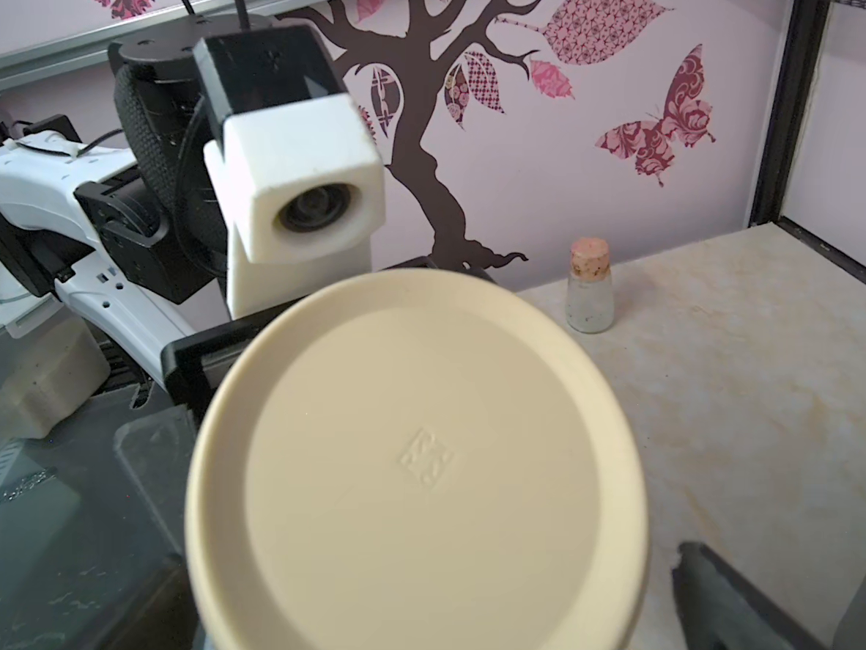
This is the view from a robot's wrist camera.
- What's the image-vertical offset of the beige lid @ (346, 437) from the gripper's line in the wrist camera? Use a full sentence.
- On the wrist cam picture, the beige lid @ (346, 437) is away from where the fingers aim, vertically, by 23 mm up.
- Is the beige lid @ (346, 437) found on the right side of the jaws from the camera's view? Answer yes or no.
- no
